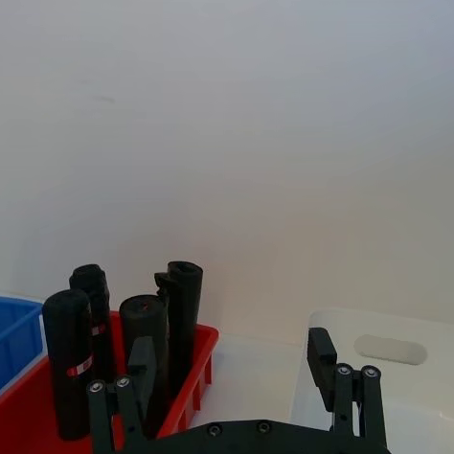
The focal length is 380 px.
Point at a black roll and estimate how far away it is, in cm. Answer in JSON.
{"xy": [65, 309], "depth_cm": 35.5}
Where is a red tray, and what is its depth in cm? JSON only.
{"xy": [16, 426], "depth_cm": 38.0}
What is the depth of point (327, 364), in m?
0.150
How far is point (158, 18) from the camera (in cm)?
47.7
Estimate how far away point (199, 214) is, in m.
0.552
